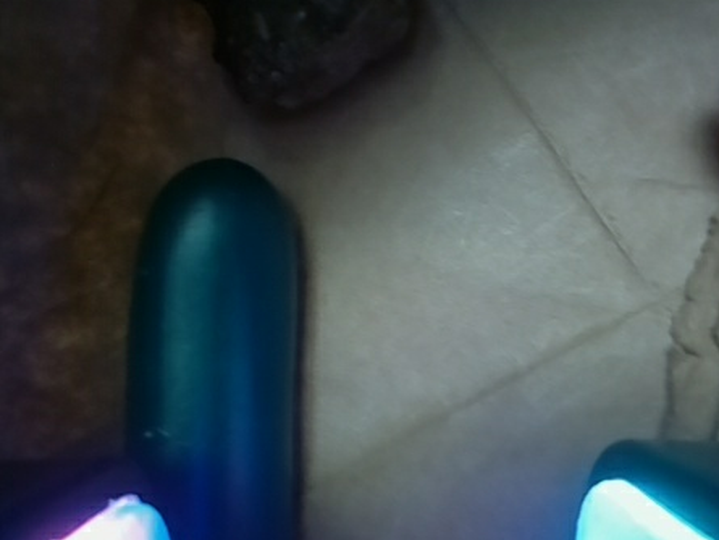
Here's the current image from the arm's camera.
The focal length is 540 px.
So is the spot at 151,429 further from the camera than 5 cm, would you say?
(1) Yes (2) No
(1) Yes

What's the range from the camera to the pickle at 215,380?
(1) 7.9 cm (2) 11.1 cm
(1) 7.9 cm

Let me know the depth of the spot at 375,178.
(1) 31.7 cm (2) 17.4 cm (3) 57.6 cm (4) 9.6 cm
(4) 9.6 cm

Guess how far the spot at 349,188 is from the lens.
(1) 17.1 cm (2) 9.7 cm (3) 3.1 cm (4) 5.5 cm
(2) 9.7 cm

